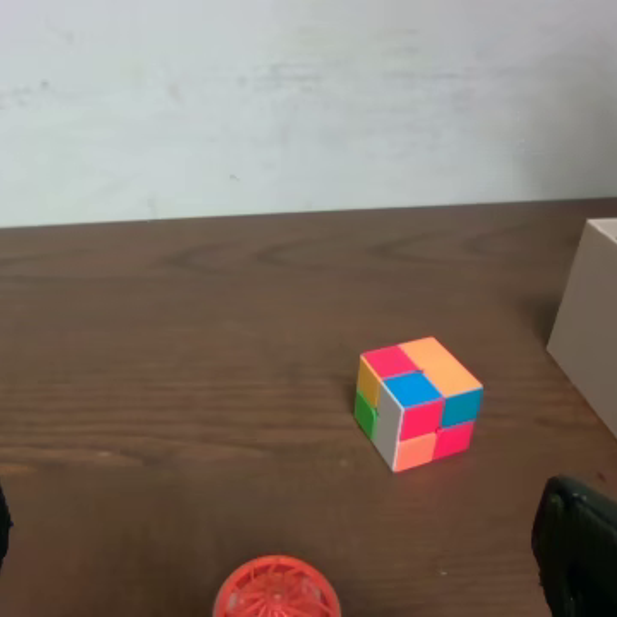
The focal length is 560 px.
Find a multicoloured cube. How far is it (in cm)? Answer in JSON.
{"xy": [419, 393], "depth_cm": 29.1}
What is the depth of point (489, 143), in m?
0.591
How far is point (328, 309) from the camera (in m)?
0.454
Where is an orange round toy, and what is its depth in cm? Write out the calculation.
Location: (275, 588)
Opposite edges: (221, 586), (331, 586)
Size in the image = 331 - 221 = 110 px
Actual size ≈ 4.6 cm
Depth = focal length × actual size / size in the image = 560 × 4.6 / 110 = 23.4 cm
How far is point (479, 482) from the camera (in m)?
0.304
